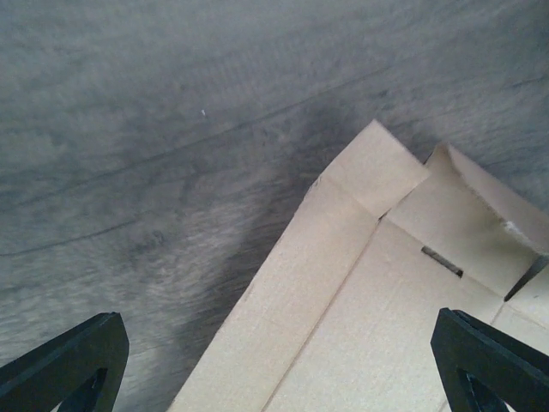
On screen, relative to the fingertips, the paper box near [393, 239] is higher.
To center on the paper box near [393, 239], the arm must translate right.
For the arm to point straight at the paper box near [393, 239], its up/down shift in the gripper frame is 3.2 centimeters down.
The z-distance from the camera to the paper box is 20.5 centimeters.
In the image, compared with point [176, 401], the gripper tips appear higher.
